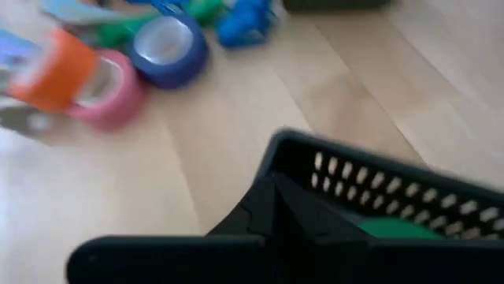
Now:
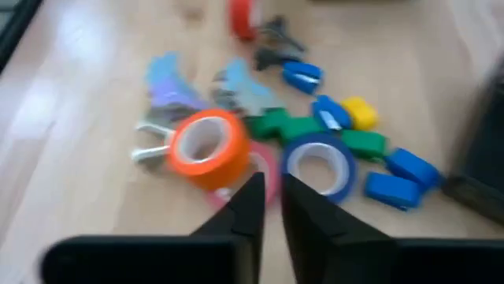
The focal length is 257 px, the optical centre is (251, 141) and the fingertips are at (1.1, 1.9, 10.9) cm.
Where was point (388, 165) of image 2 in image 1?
[230, 11]
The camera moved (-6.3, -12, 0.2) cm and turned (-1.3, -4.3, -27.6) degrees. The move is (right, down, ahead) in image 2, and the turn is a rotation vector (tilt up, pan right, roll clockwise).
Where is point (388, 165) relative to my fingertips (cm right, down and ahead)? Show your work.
Same point in image 1: (230, 11)
Lens distortion: small
Without the rotation = (230, 11) rotated by (1.3, 4.3, 27.6) degrees = (314, 13)
Parallax in y = 13 − 165 = -152 px
Pixels from centre = 13 − 141 = -128 px
Depth = (focal length × move down − pixels from centre × move ahead) ÷ parallax = (257 × (-12) − (-128) × 0.2) ÷ (-152) = (-3084 − (-25.6)) ÷ (-152) = -3058.4 ÷ (-152) = 20.1 cm
Right of the camera ≈ 10.9 cm
Down from the camera ≈ 1.8 cm
Offset = (right, down, depth) − fingertips = (10.9, 1.8, 20.1) − (1.1, 1.9, 10.9) = (9.8, -0.1, 9.2) cm
Between the fingers? no
